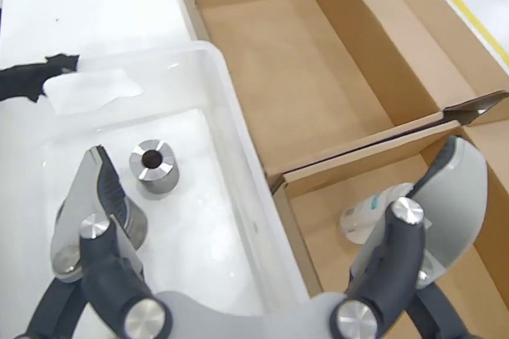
Across, is the cylinder bigger than 8.7 cm?
A) No
B) Yes
Answer:
A
In this picture, how far from the camera is the tub?
A) 10.2 cm
B) 4.8 cm
C) 21.7 cm
Answer:
C
depth of the cylinder
A) 11.8 cm
B) 24.2 cm
C) 101.7 cm
D) 49.6 cm
Answer:
B
